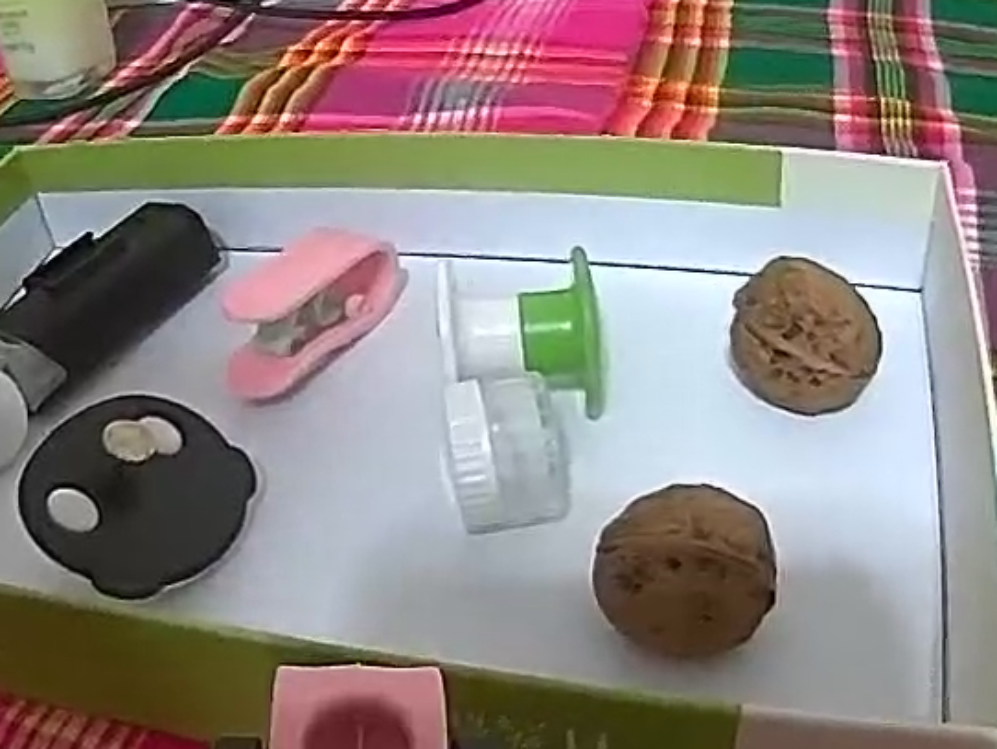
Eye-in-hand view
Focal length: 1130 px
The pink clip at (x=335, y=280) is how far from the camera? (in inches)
Looks like 9.9 in.

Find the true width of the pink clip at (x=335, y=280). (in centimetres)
About 2.5 cm across.

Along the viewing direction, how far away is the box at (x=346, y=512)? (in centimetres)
It's roughly 22.3 cm from the lens.

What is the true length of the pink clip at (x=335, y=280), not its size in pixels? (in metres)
Roughly 0.045 m at its longest.

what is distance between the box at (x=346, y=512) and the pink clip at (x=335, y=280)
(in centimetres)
Estimated: 6.0 cm.

